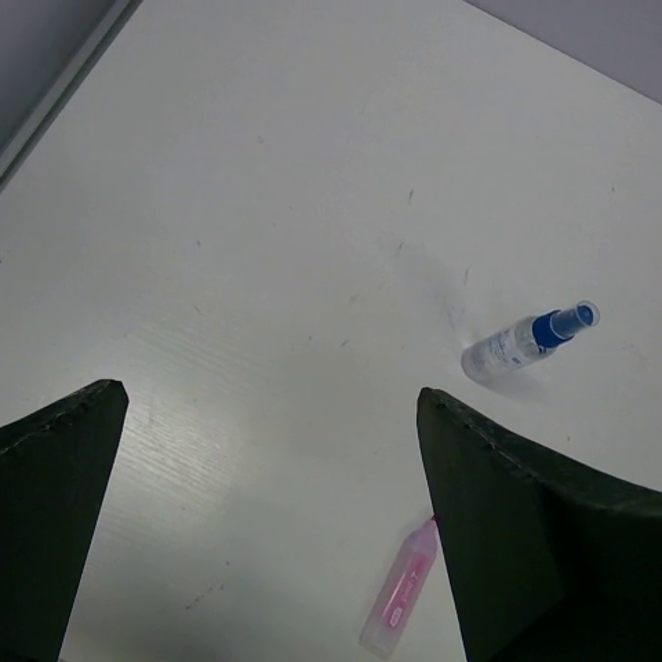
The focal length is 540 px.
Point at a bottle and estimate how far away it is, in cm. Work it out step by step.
Location: (533, 338)
Edges: (520, 320), (540, 358)
Apparent size = √((540 − 520)² + (358 − 320)²) = 43 px
True size ≈ 2.9 cm
Distance from the camera = focal length × true size / apparent size = 540 × 2.9 / 43 = 36.4 cm
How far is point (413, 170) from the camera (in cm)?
49.6
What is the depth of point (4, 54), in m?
0.42
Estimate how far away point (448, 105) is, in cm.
52.8
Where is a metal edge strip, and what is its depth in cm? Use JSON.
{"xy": [46, 111], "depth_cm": 44.7}
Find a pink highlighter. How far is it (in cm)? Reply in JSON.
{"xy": [386, 624], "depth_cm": 37.4}
